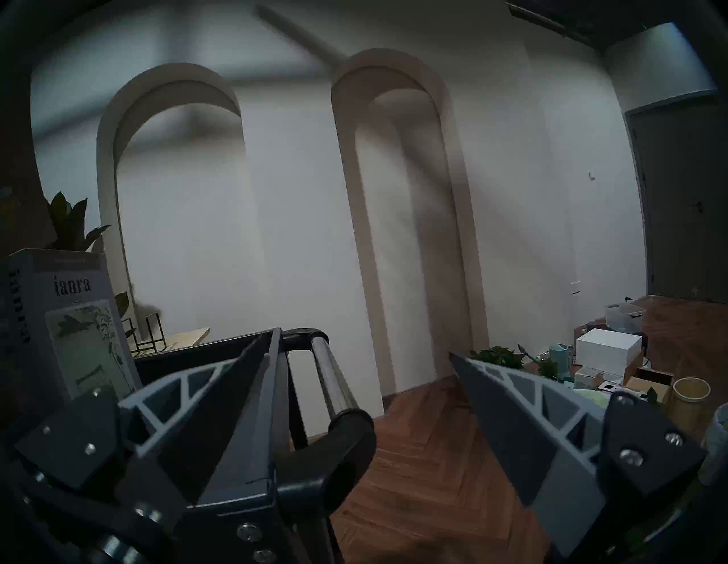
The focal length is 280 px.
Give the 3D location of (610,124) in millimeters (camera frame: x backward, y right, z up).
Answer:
(-2458, 2806, 1746)

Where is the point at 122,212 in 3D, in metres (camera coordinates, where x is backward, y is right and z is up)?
(-1.374, -1.348, 0.388)

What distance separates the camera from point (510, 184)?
1.782m

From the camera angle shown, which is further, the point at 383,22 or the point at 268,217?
the point at 383,22

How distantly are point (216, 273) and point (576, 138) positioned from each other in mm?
3276

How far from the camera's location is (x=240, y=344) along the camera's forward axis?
0.438 meters

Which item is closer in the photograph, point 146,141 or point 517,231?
point 146,141

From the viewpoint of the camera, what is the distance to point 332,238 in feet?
4.912

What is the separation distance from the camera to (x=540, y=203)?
1.861m

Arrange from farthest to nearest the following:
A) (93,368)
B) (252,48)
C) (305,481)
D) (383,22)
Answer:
(383,22) > (252,48) > (93,368) > (305,481)

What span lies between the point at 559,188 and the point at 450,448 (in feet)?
6.460

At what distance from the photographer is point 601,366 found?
1.227 metres

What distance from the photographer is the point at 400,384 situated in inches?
73.05

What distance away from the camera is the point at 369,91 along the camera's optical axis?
170.5cm

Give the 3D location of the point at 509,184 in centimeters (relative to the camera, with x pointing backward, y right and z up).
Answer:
(-177.9, 101.5, 65.3)

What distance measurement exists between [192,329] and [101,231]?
2.292ft

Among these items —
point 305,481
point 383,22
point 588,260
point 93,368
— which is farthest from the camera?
point 588,260

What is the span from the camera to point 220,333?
1.544 m

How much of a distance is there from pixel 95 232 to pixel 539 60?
3.645 meters

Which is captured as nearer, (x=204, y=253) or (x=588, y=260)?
(x=204, y=253)

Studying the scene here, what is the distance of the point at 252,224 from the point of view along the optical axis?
5.122 ft

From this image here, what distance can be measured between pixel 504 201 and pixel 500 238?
0.844ft

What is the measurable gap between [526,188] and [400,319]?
50.29 inches
